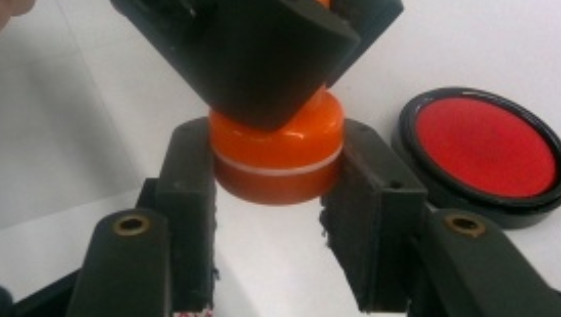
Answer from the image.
[request] What's the camera's distance to the surface at (140, 248) (centimeters)? Number only.
[reply] 6.2
[request] How far from the camera would you say the surface at (93, 5) is (centimeters)? Number only.
[reply] 24.5
[request] I want to know how far the surface at (418, 201) is from the camera. Use centimeters. Number only.
[reply] 7.7
[request] Straight-line distance, the surface at (232, 270) to the surface at (179, 46) (centimeters)? Number only.
[reply] 10.4
[request] The surface at (132, 256) or the surface at (72, 68), which one's closer?
[reply] surface at (132, 256)
[request] the depth at the surface at (232, 270) (centimeters)? Number only.
[reply] 15.5
[request] please estimate depth for the surface at (179, 46)
Use centimeters. Number only.
[reply] 6.8
